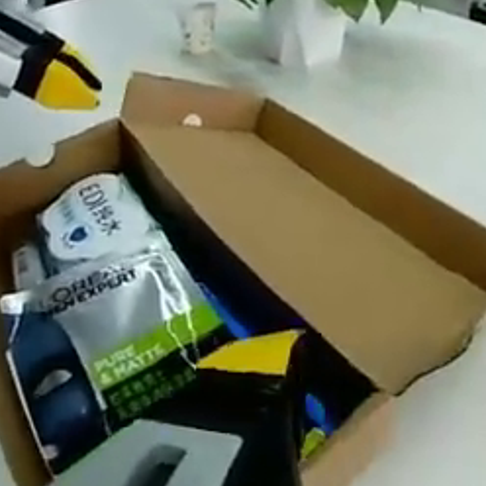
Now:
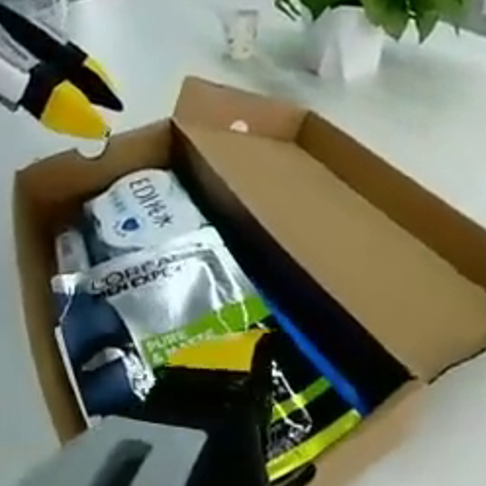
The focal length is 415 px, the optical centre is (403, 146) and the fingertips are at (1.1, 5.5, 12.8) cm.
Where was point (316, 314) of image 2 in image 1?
[268, 320]
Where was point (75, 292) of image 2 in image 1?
[22, 312]
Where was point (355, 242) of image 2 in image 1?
[314, 235]
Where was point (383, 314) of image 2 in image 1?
[343, 317]
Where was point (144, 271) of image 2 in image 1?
[90, 284]
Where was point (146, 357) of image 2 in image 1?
[94, 377]
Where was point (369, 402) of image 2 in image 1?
[335, 418]
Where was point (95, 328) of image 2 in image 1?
[44, 348]
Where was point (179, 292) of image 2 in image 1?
[127, 304]
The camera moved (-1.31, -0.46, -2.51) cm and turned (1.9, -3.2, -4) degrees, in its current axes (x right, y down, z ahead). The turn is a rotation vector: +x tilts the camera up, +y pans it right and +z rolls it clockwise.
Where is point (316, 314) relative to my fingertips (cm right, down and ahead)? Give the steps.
Same point in image 1: (268, 320)
Lens distortion: too large to triangulate
Depth ≈ 20.6 cm
Right of the camera ≈ -4.6 cm
Down from the camera ≈ 9.0 cm
Offset = (right, down, depth) - fingertips = (-4.6, 9.0, 20.6) - (1.1, 5.5, 12.8) = (-5.7, 3.5, 7.8) cm
Is that point where the fingertips would close? no
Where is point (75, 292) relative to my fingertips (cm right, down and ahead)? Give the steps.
Same point in image 1: (22, 312)
Lens distortion: too large to triangulate
Depth ≈ 16.9 cm
Right of the camera ≈ -18.6 cm
Down from the camera ≈ 8.3 cm
Offset = (right, down, depth) - fingertips = (-18.6, 8.3, 16.9) - (1.1, 5.5, 12.8) = (-19.7, 2.8, 4.1) cm
Is that point where the fingertips would close? no
